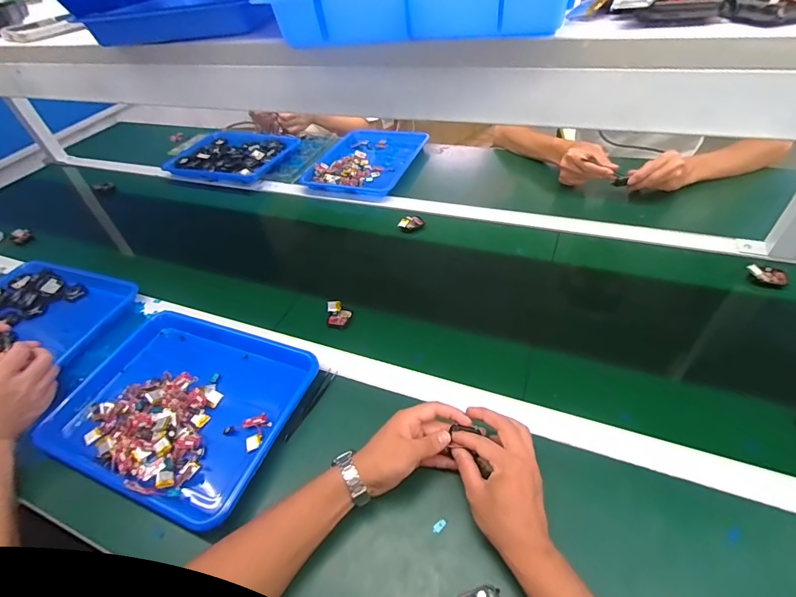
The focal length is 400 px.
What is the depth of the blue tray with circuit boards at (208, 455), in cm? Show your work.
Edges: (226, 327), (122, 495)
True size parallel to the image plane ≈ 28.9 cm
Size in pixels = sqrt((226 - 122)^2 + (495 - 327)^2) = 198 px
Depth = focal length * true size / size in pixels = 400 * 28.9 / 198 = 58.4 cm
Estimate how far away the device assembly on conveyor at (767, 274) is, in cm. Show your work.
Edges: (746, 270), (788, 279)
True size parallel to the image plane ≈ 6.9 cm
Size in pixels = sqrt((788 - 746)^2 + (279 - 270)^2) = 43 px
Depth = focal length * true size / size in pixels = 400 * 6.9 / 43 = 64.2 cm
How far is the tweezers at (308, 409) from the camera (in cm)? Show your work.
Edges: (330, 370), (287, 441)
True size parallel to the image plane ≈ 11.8 cm
Size in pixels = sqrt((330 - 287)^2 + (441 - 370)^2) = 83 px
Depth = focal length * true size / size in pixels = 400 * 11.8 / 83 = 56.9 cm
